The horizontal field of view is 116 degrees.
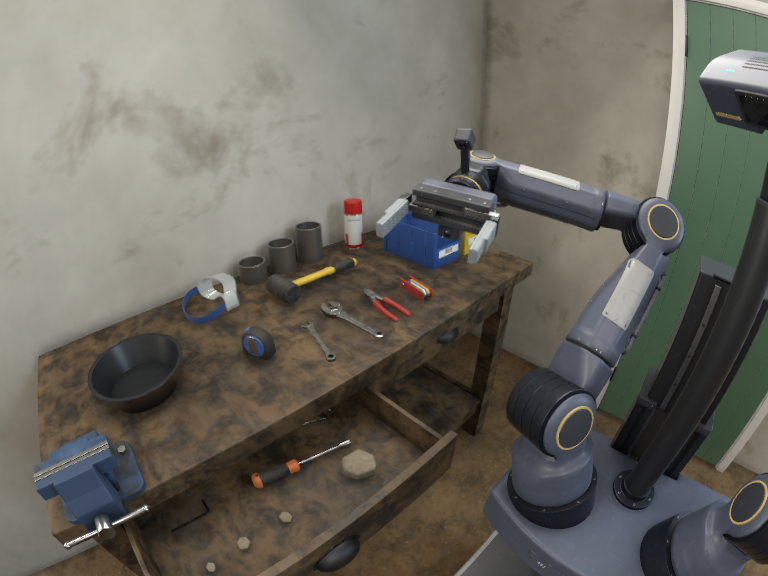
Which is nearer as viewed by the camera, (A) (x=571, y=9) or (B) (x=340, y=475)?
(B) (x=340, y=475)

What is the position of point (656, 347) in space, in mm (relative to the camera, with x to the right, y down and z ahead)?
(1261, 275, 1420)

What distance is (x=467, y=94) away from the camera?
1.657m

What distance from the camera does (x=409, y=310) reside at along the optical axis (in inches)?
38.86

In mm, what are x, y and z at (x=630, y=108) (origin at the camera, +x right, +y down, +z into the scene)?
(1063, -774, 1260)

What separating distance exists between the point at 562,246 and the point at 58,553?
271.7cm

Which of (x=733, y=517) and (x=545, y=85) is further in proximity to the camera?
(x=545, y=85)

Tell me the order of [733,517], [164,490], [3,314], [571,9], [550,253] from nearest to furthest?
[733,517], [164,490], [3,314], [571,9], [550,253]

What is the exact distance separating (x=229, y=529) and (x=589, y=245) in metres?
1.802

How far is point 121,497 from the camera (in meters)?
0.439

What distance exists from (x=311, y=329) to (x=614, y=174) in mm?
1459

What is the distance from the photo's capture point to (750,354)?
106.1 centimetres

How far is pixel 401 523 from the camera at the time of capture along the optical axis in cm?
126.4

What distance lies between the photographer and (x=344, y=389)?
0.752m

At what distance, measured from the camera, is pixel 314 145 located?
119.8 cm

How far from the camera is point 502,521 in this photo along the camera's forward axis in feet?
1.757

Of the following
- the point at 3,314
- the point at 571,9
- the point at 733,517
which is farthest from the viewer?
the point at 571,9

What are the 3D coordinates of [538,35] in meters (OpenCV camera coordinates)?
(0.735, -1.201, 1.414)

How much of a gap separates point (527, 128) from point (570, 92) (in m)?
0.297

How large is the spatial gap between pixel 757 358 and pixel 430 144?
1.778m

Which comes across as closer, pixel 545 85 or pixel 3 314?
pixel 3 314

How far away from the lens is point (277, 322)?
0.932 m

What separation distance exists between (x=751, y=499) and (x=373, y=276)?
1.079 metres
